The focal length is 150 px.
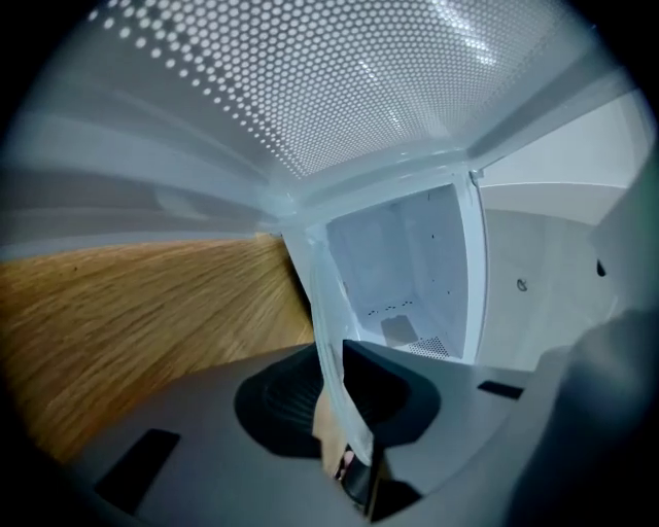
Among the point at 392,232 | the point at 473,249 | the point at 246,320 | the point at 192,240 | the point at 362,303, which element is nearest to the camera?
the point at 192,240

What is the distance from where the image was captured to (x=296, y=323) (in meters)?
0.181

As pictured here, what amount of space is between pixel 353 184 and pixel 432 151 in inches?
2.52

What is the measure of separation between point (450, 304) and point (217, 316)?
316 mm

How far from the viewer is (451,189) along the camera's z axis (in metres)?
0.138

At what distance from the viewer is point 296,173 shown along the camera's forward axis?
0.257 ft

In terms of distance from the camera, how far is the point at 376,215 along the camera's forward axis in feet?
1.226

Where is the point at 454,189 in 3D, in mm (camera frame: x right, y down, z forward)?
(136, -81, 134)

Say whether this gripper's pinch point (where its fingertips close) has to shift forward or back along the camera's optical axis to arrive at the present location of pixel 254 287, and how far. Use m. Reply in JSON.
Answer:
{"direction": "forward", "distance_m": 0.023}

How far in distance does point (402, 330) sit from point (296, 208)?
1.108 feet

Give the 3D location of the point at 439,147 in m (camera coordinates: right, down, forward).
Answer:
(0.076, -0.081, 0.080)

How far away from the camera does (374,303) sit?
1.455 feet

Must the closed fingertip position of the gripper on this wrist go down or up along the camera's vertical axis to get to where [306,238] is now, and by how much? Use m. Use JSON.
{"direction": "up", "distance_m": 0.081}

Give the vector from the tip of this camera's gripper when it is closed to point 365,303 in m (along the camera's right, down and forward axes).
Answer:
(0.097, 0.064, 0.340)

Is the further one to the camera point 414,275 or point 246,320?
point 414,275

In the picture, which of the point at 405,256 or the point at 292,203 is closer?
the point at 292,203

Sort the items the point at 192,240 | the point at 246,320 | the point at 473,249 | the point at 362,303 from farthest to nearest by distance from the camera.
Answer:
the point at 362,303 > the point at 473,249 > the point at 246,320 > the point at 192,240

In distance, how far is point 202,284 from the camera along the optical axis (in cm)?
8.3

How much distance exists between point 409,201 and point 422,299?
25.5 cm

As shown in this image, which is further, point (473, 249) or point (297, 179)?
point (473, 249)

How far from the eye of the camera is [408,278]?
40.2 centimetres

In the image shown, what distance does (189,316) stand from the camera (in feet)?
0.226

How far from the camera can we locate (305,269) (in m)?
0.178

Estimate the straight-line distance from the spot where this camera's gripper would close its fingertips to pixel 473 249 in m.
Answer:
0.180

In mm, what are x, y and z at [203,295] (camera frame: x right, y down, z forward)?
(-80, 20, 82)

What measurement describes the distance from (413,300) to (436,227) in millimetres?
252
